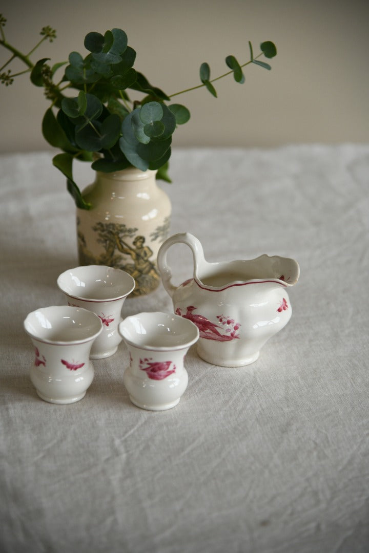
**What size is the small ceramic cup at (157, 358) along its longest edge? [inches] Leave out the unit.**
2.8

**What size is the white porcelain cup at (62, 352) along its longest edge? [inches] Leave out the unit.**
2.8

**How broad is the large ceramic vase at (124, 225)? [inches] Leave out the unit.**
3.2

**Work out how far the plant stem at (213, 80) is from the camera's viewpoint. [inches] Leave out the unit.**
29.1

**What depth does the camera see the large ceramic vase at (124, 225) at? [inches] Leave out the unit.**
31.4

